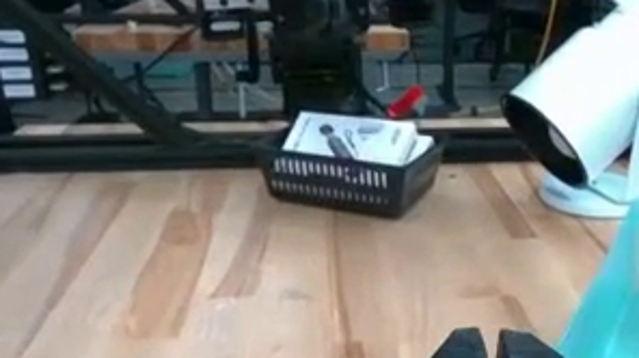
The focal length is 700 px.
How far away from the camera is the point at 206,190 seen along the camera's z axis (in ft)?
2.261

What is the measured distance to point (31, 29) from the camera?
2.406ft

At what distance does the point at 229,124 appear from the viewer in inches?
33.70

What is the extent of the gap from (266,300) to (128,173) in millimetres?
317

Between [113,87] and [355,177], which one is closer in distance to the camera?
[355,177]

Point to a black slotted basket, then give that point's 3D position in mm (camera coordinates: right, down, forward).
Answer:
(355,164), at (31, -11, 593)

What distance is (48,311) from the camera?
48.5cm

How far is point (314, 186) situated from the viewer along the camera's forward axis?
62.5cm

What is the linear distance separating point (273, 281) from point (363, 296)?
0.069 metres

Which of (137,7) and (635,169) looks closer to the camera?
(635,169)

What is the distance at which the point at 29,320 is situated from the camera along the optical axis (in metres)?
0.474

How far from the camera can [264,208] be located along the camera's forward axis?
64.7cm

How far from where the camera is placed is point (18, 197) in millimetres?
693

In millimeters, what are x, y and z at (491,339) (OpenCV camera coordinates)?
(105, 98, 415)

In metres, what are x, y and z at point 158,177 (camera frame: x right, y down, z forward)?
(-0.155, 0.001, 0.735)

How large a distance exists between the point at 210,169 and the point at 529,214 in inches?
13.03

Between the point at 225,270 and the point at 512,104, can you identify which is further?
the point at 512,104

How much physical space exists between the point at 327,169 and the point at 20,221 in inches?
10.22
